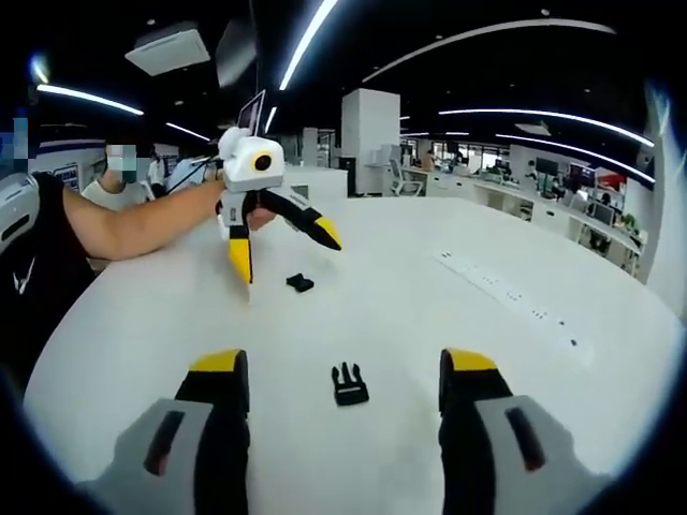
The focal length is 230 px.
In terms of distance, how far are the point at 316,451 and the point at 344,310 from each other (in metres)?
0.13

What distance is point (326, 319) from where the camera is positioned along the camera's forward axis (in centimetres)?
19.8

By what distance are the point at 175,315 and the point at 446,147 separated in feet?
19.26

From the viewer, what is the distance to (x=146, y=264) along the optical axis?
0.29m

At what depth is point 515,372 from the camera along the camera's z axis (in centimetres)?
12.2

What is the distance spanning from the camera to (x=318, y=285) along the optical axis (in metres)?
0.25

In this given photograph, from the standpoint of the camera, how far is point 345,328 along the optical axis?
7.35 inches

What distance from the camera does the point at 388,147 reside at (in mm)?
3587

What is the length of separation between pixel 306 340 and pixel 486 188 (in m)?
2.71

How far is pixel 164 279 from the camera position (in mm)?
248

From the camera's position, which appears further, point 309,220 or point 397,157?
point 397,157

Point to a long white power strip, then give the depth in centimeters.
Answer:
[505, 289], 23.3 centimeters

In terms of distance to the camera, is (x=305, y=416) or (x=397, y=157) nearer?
(x=305, y=416)

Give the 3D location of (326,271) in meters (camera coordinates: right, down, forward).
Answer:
(-0.019, 0.018, 0.278)

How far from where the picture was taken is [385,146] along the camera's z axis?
11.975 ft

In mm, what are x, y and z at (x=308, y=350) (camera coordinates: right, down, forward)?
(-26, 71, 163)

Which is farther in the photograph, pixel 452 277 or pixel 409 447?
pixel 452 277

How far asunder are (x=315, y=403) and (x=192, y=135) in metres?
6.80
